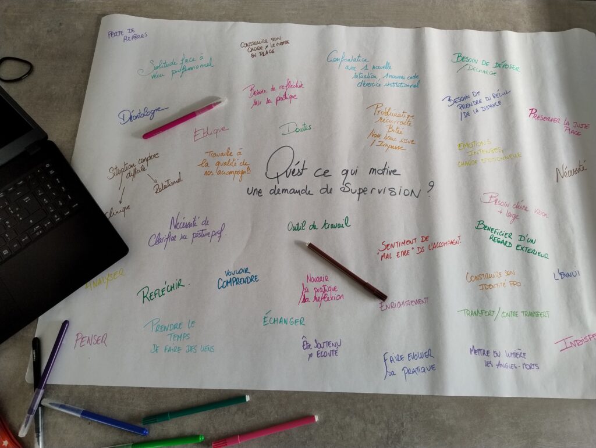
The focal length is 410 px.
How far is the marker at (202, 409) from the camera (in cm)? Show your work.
Edges: (141, 422), (249, 397)
Physical size parallel to the image plane ≈ 15.4 cm
Apparent size = √((249 - 141)² + (422 - 397)²) = 111 px
Depth = focal length × physical size / apparent size = 410 × 15.4 / 111 = 56.9 cm
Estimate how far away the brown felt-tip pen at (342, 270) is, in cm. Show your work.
Edges: (305, 243), (386, 300)
Physical size parallel to the image plane ≈ 15.1 cm
Apparent size = √((386 - 305)² + (300 - 243)²) = 99 px
Depth = focal length × physical size / apparent size = 410 × 15.1 / 99 = 62.5 cm
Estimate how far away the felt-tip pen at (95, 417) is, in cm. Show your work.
Edges: (42, 401), (148, 433)
Physical size parallel to the image plane ≈ 15.2 cm
Apparent size = √((148 - 42)² + (433 - 401)²) = 111 px
Depth = focal length × physical size / apparent size = 410 × 15.2 / 111 = 56.1 cm
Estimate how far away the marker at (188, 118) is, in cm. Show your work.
Edges: (142, 138), (225, 100)
Physical size parallel to the image plane ≈ 15.7 cm
Apparent size = √((225 - 142)² + (138 - 100)²) = 91 px
Depth = focal length × physical size / apparent size = 410 × 15.7 / 91 = 70.7 cm
